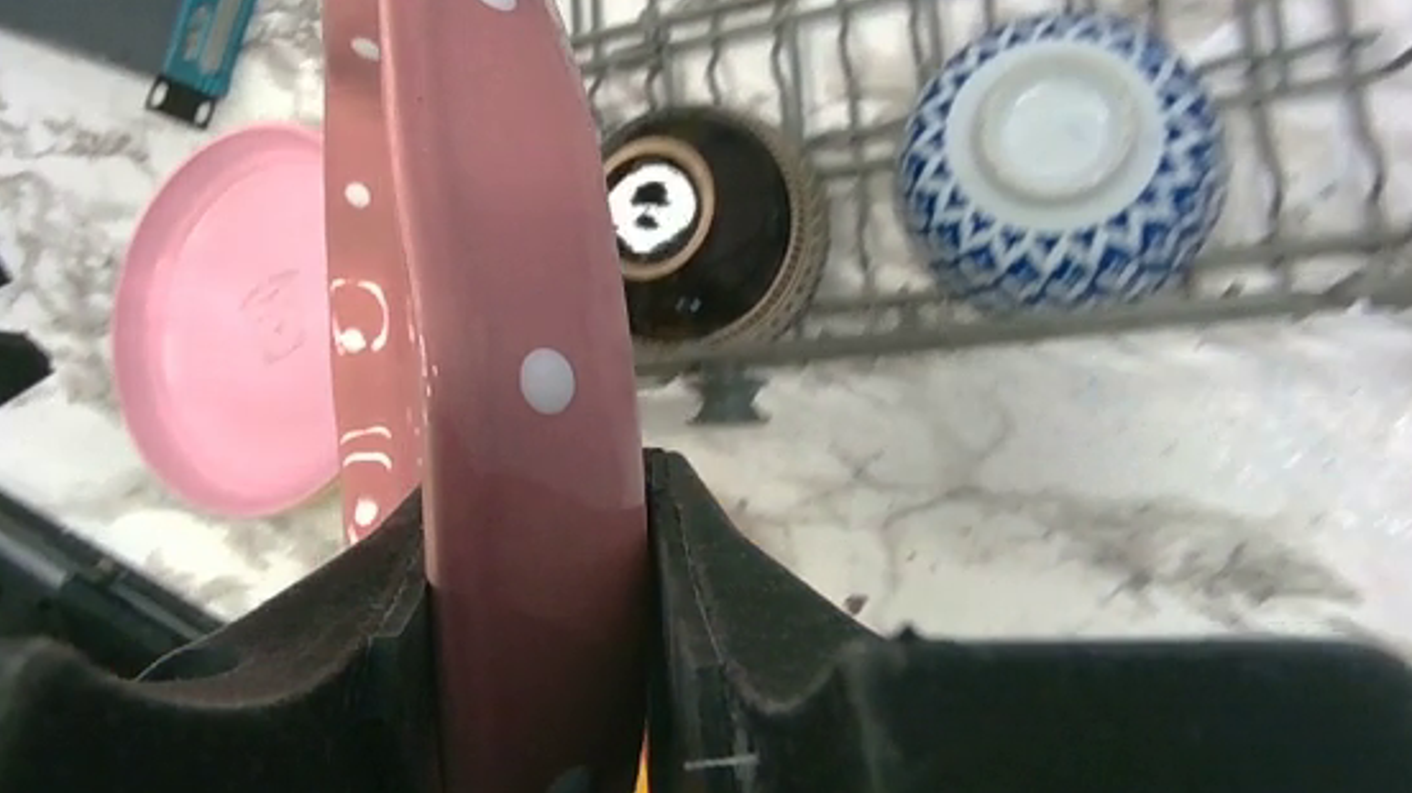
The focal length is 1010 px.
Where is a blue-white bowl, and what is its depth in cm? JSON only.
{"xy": [1062, 149], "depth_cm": 32.8}
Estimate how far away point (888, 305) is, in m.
0.41
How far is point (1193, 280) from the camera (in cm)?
36.6
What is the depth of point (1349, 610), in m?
0.34
